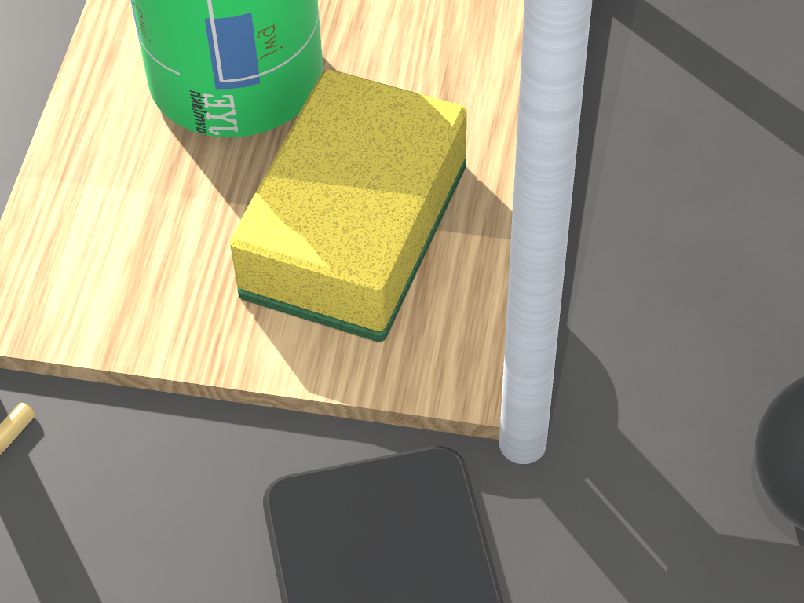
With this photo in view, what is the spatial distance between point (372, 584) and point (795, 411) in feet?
0.486

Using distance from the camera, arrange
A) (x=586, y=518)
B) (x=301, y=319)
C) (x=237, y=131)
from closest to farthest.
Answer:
(x=586, y=518)
(x=301, y=319)
(x=237, y=131)

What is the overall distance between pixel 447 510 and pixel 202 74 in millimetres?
189

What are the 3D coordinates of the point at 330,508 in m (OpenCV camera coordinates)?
(-0.024, 0.070, 0.578)

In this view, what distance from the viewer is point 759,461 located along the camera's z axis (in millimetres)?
559

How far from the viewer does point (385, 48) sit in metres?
0.698

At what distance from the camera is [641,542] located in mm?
578

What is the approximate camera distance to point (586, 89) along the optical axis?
695 millimetres

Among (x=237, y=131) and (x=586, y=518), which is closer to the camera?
(x=586, y=518)

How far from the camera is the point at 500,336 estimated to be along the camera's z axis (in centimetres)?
61.6

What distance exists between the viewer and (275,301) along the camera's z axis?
24.41 inches

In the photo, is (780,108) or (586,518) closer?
(586,518)

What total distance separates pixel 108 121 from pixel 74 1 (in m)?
0.079

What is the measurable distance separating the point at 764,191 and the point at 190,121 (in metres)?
0.224

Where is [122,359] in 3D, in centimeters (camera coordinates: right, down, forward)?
(-10.0, 2.1, 61.4)

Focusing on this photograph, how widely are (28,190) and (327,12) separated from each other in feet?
0.481

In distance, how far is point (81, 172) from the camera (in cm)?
66.4

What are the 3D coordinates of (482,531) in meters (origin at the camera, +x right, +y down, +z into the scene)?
(0.027, 0.077, 0.573)

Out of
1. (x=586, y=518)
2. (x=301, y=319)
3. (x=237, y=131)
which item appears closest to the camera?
(x=586, y=518)

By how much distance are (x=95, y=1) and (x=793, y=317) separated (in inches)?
12.40

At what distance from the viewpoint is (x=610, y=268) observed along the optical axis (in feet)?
2.112

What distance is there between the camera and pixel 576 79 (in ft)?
1.436
